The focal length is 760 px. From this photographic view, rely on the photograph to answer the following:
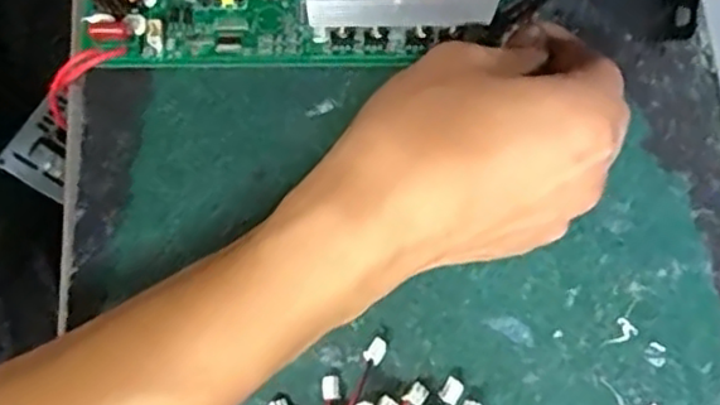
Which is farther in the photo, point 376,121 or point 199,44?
point 199,44

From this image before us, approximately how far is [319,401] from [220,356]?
0.301ft

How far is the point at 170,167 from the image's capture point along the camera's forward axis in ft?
1.032

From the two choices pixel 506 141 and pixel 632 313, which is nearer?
pixel 506 141

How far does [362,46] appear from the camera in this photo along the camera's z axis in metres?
0.318

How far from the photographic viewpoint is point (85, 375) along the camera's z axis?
21.1 centimetres

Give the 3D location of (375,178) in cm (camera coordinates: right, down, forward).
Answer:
(0.4, -0.7, 22.2)

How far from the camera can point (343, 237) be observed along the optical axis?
8.66 inches

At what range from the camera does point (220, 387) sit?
0.714 feet

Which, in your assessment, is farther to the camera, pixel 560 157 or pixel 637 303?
pixel 637 303

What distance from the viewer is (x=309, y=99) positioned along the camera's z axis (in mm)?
318

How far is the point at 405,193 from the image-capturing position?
0.727ft

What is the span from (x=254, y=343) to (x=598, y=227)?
0.158 meters

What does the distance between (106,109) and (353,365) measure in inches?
5.77

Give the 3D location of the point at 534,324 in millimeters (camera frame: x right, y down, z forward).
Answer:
(66, 46, 302)

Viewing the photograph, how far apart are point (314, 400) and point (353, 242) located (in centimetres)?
9.8

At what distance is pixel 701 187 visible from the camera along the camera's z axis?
313mm

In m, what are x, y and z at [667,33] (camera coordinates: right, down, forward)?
(0.115, -0.064, 0.288)

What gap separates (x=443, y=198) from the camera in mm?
223

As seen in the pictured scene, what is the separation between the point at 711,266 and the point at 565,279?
0.188 ft

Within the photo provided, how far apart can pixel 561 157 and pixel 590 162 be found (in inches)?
0.46
